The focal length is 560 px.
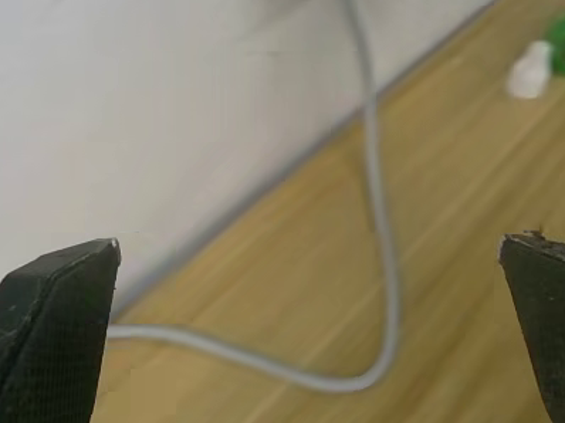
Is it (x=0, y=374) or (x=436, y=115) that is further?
(x=436, y=115)

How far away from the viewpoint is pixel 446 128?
446mm

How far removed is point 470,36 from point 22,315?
50.0 cm

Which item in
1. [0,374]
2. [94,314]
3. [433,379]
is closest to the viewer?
[0,374]

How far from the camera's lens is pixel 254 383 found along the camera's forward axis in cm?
35.2

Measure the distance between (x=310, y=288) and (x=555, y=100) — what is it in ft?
0.874

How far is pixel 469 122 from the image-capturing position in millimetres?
450

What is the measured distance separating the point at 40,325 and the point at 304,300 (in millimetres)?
317

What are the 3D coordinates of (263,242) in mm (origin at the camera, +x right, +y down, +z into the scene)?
(-14, 22, 401)

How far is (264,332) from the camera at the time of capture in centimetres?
36.7

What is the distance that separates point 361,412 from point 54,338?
0.302 meters

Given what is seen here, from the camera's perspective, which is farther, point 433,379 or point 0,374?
point 433,379

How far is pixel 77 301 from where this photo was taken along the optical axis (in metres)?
0.079

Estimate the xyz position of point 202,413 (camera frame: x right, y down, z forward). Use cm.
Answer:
(-5.0, 12.5, 34.4)

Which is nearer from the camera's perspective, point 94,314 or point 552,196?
point 94,314

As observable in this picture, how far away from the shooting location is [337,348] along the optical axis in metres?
0.362

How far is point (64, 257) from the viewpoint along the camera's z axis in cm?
8.7

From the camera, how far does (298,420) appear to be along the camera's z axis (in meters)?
0.341

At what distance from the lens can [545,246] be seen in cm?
9.2

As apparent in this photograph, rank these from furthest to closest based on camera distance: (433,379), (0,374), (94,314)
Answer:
(433,379) > (94,314) > (0,374)

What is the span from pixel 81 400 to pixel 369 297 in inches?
12.28

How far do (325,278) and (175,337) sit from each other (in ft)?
0.355

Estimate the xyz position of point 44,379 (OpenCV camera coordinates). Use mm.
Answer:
(-30, 21, 68)
